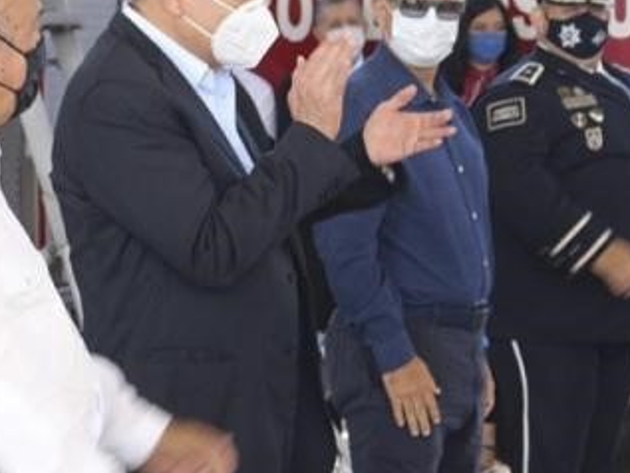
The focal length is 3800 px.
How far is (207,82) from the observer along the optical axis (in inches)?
260

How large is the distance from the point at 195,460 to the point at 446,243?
262 centimetres

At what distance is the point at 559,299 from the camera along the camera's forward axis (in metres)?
9.21

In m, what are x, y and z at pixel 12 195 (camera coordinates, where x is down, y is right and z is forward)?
(-0.12, -0.91, 11.52)

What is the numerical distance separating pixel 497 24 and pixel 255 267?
17.7ft

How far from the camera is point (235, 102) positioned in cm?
682

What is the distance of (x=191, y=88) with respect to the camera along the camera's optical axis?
21.3ft

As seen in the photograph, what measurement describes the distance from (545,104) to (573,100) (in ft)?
0.27

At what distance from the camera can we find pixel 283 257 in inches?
260

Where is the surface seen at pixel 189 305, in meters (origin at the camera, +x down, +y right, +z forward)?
(0.11, -0.21, 6.33)

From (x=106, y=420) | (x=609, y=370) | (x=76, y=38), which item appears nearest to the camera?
(x=106, y=420)

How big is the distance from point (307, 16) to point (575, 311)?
11.3 ft

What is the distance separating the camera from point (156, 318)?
634 cm

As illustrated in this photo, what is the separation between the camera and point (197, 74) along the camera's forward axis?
21.5ft

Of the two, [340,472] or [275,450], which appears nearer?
[275,450]

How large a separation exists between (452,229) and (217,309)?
73.4 inches

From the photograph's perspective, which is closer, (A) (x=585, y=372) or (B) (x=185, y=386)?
(B) (x=185, y=386)

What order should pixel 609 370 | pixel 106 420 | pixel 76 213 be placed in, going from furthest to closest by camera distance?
pixel 609 370, pixel 76 213, pixel 106 420

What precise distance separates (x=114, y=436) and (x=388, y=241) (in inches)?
106

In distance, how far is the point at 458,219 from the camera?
26.8ft

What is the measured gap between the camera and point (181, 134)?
6311 millimetres

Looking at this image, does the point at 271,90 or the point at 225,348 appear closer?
the point at 225,348

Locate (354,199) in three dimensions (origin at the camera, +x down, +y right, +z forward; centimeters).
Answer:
(-7, 7, 703)
